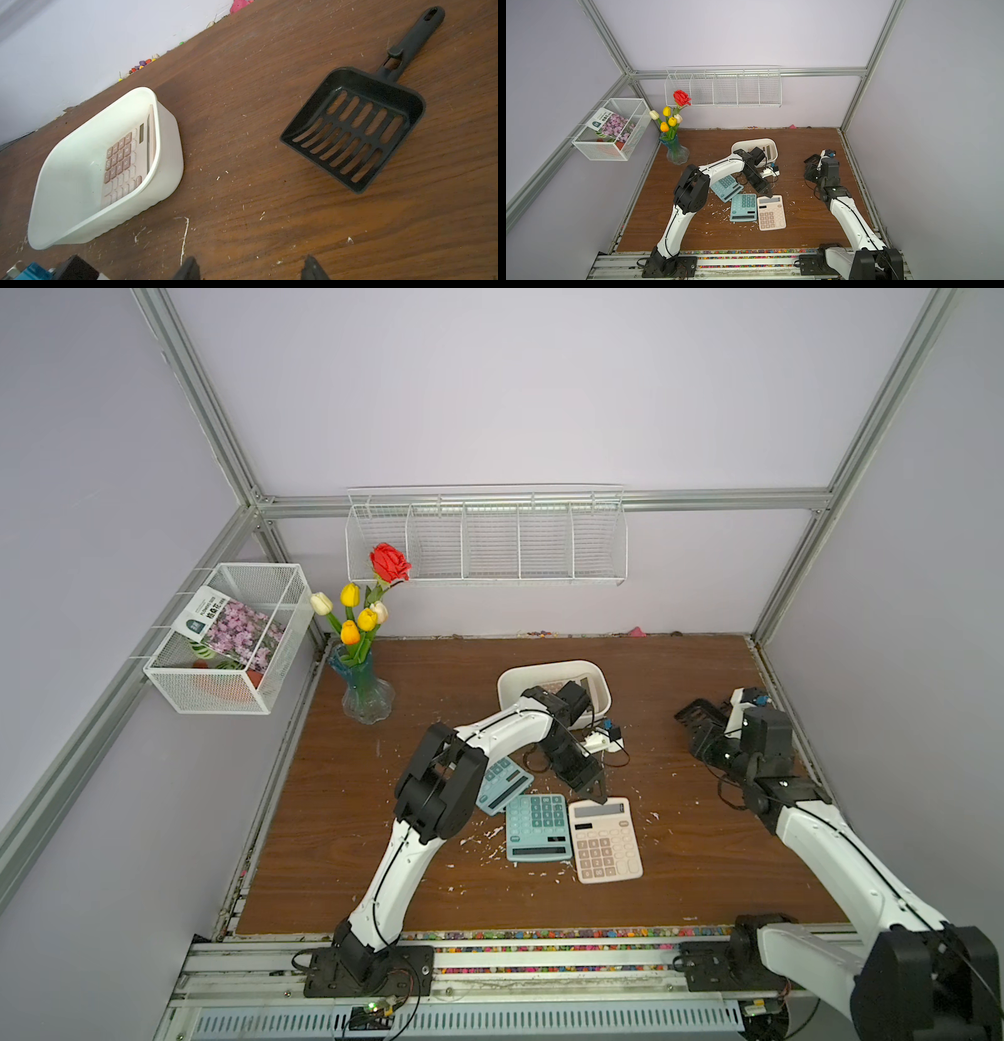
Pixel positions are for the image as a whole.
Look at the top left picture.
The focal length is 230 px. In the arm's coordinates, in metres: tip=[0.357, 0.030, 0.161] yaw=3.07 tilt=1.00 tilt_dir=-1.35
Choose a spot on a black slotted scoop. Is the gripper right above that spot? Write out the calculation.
Black slotted scoop: at (355, 128)
Spot straight below the gripper: (314, 270)
Error right in the picture ≈ 0.061 m
Error up in the picture ≈ 0.130 m
Picture right, in the arm's axes = (cos(yaw), sin(yaw)) = (cos(3.07), sin(3.07)) = (-0.997, 0.072)
Picture up, in the arm's axes = (-sin(yaw), cos(yaw)) = (-0.072, -0.997)
Move = error right × picture right + error up × picture up = 0.061 × (-0.997, 0.072) + 0.130 × (-0.072, -0.997) = (-0.070, -0.125) m
New position = tip + move = (0.357, 0.030) + (-0.070, -0.125) = (0.287, -0.095) m
Length of the move = √((-0.070)² + (-0.125)²) = 0.143 m
Lined up (within 0.02 m)? 0.143 ≥ 0.02, so no
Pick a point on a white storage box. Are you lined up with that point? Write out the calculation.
White storage box: at (147, 205)
Spot straight below the gripper: (314, 270)
Error right in the picture ≈ -0.214 m
Error up in the picture ≈ 0.070 m
Picture right, in the arm's axes = (cos(yaw), sin(yaw)) = (cos(3.07), sin(3.07)) = (-0.997, 0.072)
Picture up, in the arm's axes = (-sin(yaw), cos(yaw)) = (-0.072, -0.997)
Move = error right × picture right + error up × picture up = -0.214 × (-0.997, 0.072) + 0.070 × (-0.072, -0.997) = (0.208, -0.085) m
New position = tip + move = (0.357, 0.030) + (0.208, -0.085) = (0.565, -0.055) m
Length of the move = √(0.208² + (-0.085)²) = 0.225 m
Lined up (within 0.02 m)? 0.225 ≥ 0.02, so no
